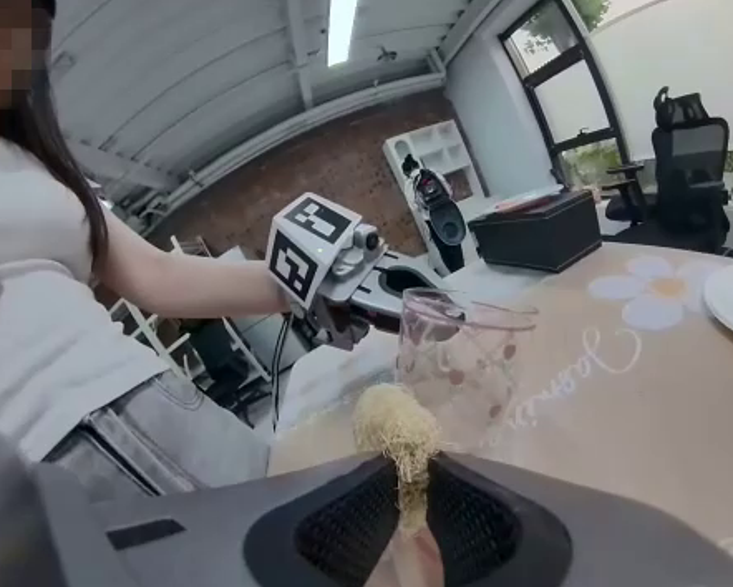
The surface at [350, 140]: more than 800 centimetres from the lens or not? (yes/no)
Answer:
no
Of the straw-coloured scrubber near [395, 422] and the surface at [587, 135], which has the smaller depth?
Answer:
The straw-coloured scrubber near [395, 422] is in front.
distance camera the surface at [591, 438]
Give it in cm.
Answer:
Maybe 10.1 centimetres.
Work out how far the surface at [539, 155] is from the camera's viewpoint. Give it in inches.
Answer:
The depth is 88.8 inches.
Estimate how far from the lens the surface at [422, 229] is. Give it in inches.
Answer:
Close to 130.5 inches.
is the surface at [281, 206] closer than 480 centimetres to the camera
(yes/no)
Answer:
yes
